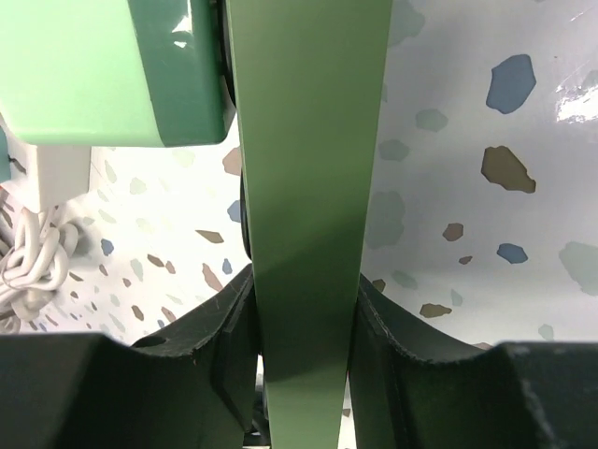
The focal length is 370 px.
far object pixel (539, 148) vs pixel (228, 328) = pixel (539, 148)
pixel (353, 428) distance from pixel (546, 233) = 173 mm
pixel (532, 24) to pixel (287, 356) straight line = 117 mm
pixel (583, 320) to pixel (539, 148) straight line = 66 mm
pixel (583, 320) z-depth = 128 mm
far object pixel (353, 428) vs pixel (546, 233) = pixel (353, 428)
